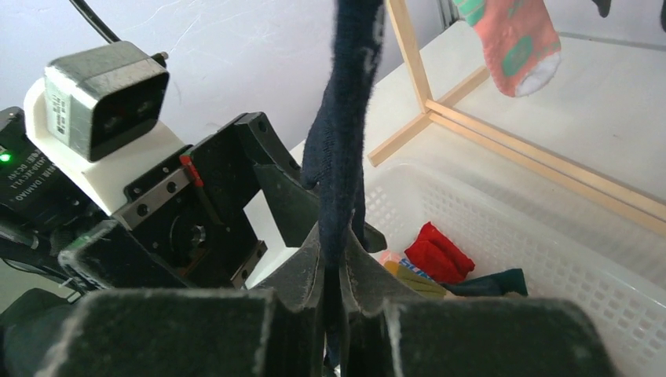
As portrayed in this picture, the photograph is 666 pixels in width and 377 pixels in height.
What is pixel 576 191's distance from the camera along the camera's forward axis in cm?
40.7

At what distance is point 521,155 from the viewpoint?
1.500 ft

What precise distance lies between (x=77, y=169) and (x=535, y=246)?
346mm

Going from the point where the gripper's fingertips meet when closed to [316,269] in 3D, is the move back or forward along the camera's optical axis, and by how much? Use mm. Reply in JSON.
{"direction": "back", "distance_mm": 58}

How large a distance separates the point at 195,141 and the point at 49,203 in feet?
1.743

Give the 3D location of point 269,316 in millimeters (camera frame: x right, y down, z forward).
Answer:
(-6, 12, 33)

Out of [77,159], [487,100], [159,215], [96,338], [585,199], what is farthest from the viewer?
[487,100]

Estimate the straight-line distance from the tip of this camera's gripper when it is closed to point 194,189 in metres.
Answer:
0.092

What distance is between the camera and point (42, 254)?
0.204 metres

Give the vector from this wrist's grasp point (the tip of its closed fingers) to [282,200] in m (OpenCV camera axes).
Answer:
(-0.034, -0.009, 0.078)

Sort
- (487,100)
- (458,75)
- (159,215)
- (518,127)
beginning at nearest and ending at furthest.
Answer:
(159,215), (518,127), (487,100), (458,75)

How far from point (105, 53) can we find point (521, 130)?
0.526 m

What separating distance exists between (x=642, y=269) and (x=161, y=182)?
0.436m

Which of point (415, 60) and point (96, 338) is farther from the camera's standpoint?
point (415, 60)

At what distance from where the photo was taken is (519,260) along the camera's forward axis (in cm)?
33.8

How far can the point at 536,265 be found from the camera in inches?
12.64

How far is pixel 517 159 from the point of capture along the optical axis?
1.534 feet

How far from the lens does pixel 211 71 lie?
2.105 ft

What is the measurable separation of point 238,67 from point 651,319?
0.679 meters

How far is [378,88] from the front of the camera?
2.420ft

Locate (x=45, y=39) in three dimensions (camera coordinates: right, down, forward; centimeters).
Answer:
(-44.1, -22.7, 51.0)

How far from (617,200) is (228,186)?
1.342ft

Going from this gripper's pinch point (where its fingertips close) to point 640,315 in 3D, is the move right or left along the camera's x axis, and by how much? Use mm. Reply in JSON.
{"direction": "right", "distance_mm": 231}

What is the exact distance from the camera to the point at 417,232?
1.516 ft

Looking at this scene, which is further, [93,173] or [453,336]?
[93,173]

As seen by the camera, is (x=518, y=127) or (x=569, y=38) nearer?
(x=518, y=127)

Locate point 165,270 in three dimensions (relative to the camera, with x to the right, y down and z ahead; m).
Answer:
(-0.074, 0.035, 0.145)
